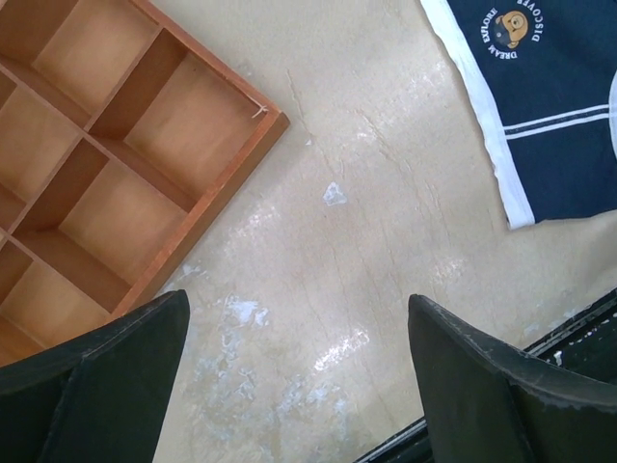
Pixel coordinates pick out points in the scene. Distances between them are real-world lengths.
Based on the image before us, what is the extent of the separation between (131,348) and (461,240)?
0.26 m

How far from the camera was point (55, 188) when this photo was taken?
0.904 ft

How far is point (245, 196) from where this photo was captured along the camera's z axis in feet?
1.01

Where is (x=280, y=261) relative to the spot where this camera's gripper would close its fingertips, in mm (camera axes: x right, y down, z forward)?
(-17, -2, 164)

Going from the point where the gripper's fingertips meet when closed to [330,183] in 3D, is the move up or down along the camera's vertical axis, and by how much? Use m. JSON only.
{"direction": "up", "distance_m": 0.060}

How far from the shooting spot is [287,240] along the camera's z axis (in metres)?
0.31

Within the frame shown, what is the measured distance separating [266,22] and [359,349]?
0.25 metres

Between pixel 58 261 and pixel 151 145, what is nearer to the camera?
pixel 58 261

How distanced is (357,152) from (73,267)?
0.21 metres

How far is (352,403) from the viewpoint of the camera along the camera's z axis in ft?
1.06

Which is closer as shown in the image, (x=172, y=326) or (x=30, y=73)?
(x=172, y=326)

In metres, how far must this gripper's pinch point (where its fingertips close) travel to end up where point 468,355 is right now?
0.07

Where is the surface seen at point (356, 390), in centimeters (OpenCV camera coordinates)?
(3.7, 12.3, 32.1)

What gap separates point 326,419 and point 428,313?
240 millimetres

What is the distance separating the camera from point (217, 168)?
0.30 m

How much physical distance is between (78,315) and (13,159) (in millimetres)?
126

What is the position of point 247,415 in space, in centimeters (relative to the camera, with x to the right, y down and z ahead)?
(-4.8, 14.5, 32.8)

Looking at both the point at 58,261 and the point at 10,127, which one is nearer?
the point at 58,261

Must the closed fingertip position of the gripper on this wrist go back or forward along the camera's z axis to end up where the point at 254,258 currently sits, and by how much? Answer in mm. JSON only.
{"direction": "forward", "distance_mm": 165}

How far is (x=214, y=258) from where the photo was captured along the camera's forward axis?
31.5 centimetres

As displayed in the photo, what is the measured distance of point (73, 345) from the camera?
0.10 metres

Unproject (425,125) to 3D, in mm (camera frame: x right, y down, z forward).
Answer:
(84, -75, 296)

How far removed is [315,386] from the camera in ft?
1.06

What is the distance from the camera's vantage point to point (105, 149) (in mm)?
261

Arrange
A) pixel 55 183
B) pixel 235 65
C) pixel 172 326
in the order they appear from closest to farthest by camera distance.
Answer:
pixel 172 326 → pixel 55 183 → pixel 235 65

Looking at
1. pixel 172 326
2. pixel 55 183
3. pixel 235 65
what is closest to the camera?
pixel 172 326

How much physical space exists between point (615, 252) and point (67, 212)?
0.41 metres
